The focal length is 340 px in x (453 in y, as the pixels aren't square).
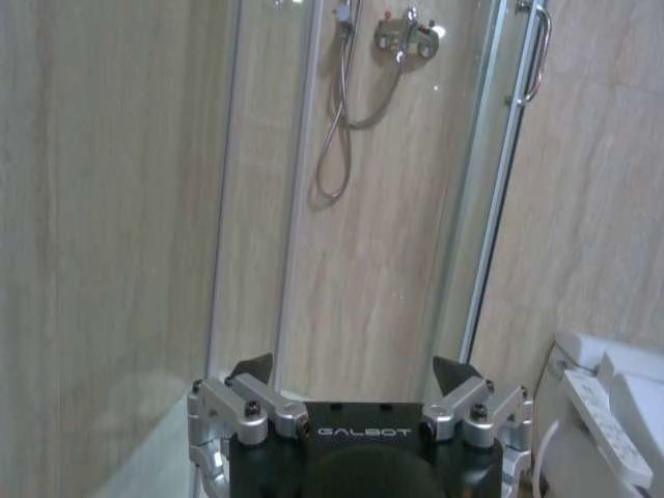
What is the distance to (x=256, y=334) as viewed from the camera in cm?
130.6

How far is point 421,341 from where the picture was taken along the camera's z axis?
4.096 ft

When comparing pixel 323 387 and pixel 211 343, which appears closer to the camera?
pixel 211 343

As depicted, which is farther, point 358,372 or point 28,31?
point 358,372

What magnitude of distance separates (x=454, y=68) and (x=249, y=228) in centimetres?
83.3

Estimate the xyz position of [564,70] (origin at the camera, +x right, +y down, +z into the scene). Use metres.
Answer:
(0.743, -0.440, 1.105)

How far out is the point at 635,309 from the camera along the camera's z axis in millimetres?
1172

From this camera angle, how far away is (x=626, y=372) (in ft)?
3.010

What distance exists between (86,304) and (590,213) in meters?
1.424

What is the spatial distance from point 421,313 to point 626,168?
76.3 cm

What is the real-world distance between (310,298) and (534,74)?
86.6 cm

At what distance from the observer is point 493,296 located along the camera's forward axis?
120.8cm

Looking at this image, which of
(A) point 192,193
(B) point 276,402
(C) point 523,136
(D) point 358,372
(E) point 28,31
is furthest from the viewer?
(D) point 358,372

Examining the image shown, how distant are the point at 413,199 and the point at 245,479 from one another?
1.133 metres

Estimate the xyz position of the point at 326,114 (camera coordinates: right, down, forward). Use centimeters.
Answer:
(-4.1, -35.5, 118.9)

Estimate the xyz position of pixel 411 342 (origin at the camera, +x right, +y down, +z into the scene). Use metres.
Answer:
(0.272, 0.259, 1.251)

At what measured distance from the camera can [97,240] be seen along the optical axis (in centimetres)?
55.0

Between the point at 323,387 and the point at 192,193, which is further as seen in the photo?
the point at 323,387

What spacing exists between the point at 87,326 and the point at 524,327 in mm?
1276

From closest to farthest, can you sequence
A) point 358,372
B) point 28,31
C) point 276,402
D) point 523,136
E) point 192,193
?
point 276,402 < point 28,31 < point 192,193 < point 523,136 < point 358,372

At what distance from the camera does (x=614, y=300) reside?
3.854 ft

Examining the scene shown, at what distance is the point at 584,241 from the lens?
1.163 m

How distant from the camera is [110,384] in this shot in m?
0.551
